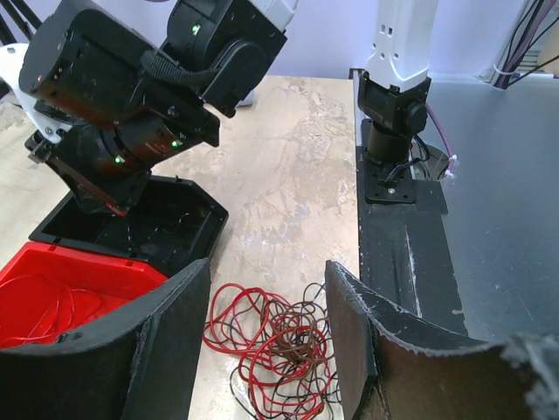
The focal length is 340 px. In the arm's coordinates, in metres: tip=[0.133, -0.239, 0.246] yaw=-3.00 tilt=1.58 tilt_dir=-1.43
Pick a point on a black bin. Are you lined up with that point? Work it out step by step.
Black bin: at (173, 227)
Spot straight below the gripper: (283, 404)
Gap right in the image: about -0.150 m
Gap up in the image: about 0.215 m
Image right, in the arm's axes = (cos(yaw), sin(yaw)) = (cos(-3.00), sin(-3.00)) = (-0.990, -0.141)
Image up, in the arm's axes = (-sin(yaw), cos(yaw)) = (0.141, -0.990)
Move = gap right * image right + gap up * image up = -0.150 * (-0.990, -0.141) + 0.215 * (0.141, -0.990) = (0.179, -0.192) m
Goal = tip + move = (0.133, -0.239) + (0.179, -0.192) = (0.312, -0.431) m
Length of the move = sqrt(0.179^2 + (-0.192)^2) = 0.262 m
Lined up (within 0.02 m)? 0.262 >= 0.02, so no
